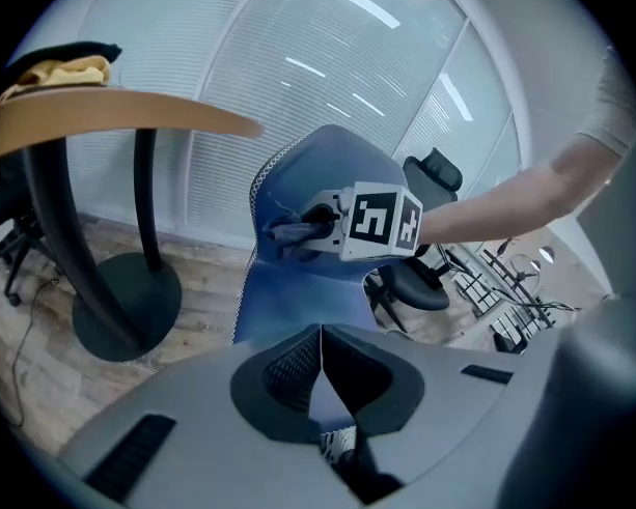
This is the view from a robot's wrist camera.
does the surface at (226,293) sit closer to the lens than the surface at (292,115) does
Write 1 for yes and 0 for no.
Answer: 0
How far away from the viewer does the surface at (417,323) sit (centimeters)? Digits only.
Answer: 118.2
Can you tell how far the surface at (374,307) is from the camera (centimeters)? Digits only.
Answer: 92.2
